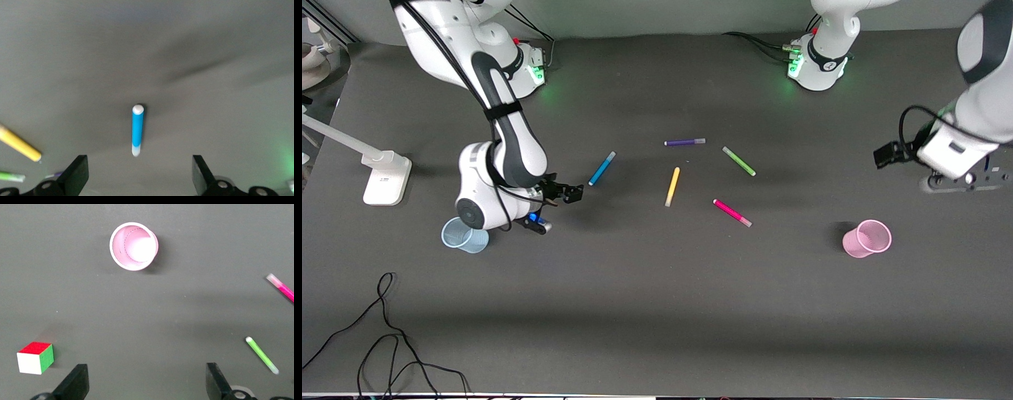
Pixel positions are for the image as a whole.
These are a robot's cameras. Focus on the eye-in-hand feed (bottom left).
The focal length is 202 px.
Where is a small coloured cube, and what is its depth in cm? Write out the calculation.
Position in the image: (35, 357)
Opposite edges: (35, 342), (35, 374)
Size in the image = 374 − 342 = 32 px
Actual size ≈ 8.9 cm
Distance = focal length × actual size / size in the image = 202 × 8.9 / 32 = 56.2 cm
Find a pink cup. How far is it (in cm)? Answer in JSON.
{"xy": [133, 247], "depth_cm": 47.7}
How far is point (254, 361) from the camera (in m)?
0.540
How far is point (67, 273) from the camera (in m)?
0.510
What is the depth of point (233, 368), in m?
0.551
